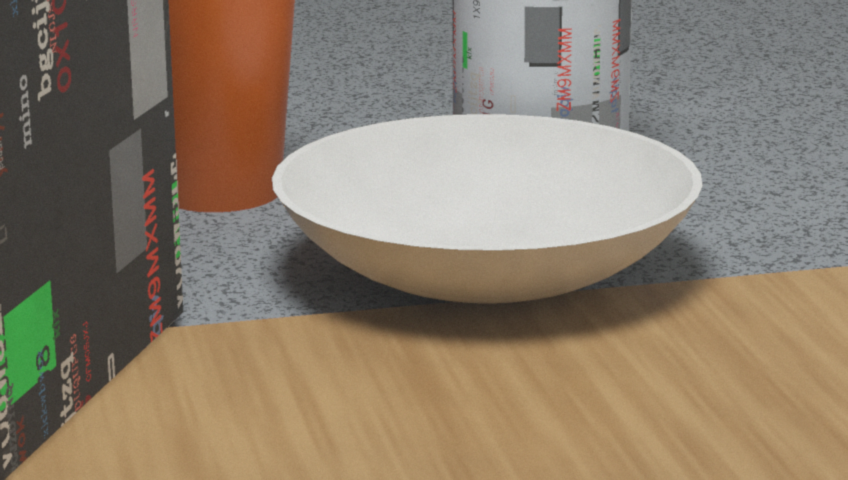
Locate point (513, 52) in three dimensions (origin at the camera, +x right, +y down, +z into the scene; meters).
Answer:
(0.033, -0.069, 0.798)

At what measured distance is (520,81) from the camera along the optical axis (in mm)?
801

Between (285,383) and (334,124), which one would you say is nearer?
(285,383)

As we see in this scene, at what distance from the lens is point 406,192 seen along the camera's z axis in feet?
2.558

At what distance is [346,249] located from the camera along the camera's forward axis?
2.251ft

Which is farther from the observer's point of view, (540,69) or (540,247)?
(540,69)

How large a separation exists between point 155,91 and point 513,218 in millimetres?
165

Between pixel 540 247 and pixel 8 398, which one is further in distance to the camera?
pixel 540 247

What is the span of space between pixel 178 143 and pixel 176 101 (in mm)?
17

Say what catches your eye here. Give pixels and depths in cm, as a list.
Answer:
- bowl [487,203]: 78.2 cm

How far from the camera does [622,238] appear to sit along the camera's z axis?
0.676 metres

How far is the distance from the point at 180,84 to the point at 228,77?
18 millimetres

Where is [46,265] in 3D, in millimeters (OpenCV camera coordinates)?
(-105, 7, 601)

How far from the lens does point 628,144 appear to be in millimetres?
772

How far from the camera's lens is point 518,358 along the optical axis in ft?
2.189

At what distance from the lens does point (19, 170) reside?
580 mm

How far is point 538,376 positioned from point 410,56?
1.258 feet

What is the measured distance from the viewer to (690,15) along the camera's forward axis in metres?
1.084
